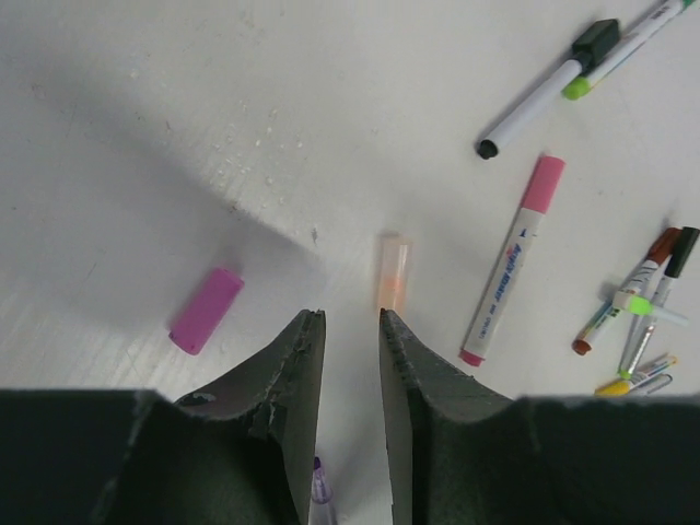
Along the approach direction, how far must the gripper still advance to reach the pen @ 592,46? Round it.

About 14 cm along the axis.

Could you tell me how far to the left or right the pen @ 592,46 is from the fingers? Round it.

12 cm to the right or so.

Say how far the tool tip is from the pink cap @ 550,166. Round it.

About 15 cm.

